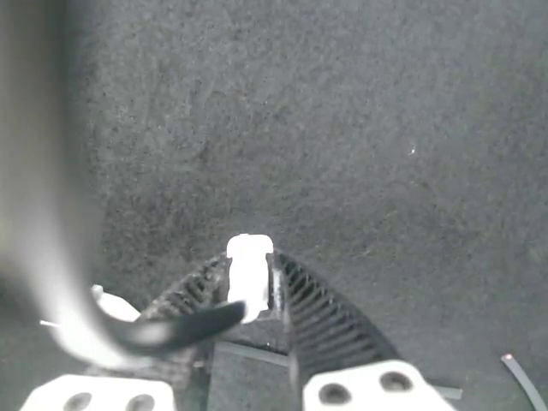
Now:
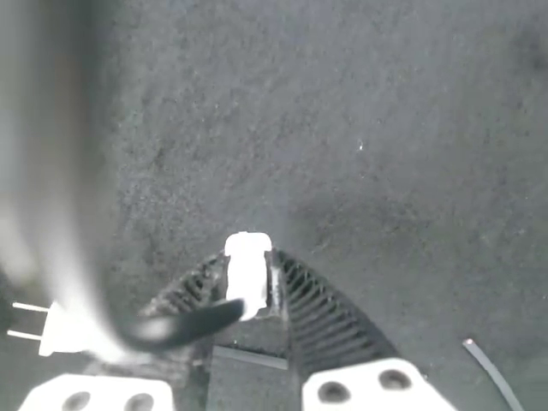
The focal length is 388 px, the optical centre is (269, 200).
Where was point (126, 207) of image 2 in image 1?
[166, 202]
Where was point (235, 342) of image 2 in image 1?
[268, 345]
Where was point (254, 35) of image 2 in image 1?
[311, 30]
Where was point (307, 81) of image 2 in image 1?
[363, 81]
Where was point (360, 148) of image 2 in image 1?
[412, 153]
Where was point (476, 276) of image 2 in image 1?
[520, 291]
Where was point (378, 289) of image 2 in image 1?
[418, 300]
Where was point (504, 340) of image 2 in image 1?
[542, 357]
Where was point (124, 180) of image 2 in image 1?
[167, 173]
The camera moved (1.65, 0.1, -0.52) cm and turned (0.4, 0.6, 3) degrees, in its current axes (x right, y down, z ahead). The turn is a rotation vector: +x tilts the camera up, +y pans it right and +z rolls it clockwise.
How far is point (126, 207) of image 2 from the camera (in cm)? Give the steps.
Same point in image 1: (166, 202)
Lens distortion: small
Corrected for the turn = (166, 202) rotated by (-0.4, -0.6, -3) degrees = (162, 210)
Parallax in x = 162 - 126 = 36 px
Pixels from centre = 162 - 269 = -107 px
Depth = (focal length × move right - pixels from centre × move ahead) / parallax = (388 × 1.65 - (-107) × (-0.52)) / 36 = (640.2 - 55.64) / 36 = 584.56 / 36 = 16.2 cm
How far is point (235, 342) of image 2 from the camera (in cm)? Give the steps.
Same point in image 1: (268, 345)
Lens distortion: small
Corrected for the turn = (268, 345) rotated by (-0.4, -0.6, -3) degrees = (272, 348)
Parallax in x = 272 - 235 = 37 px
Pixels from centre = 272 - 269 = 3 px
Depth = (focal length × move right - pixels from centre × move ahead) / parallax = (388 × 1.65 - 3 × (-0.52)) / 37 = (640.2 - (-1.56)) / 37 = 641.76 / 37 = 17.3 cm
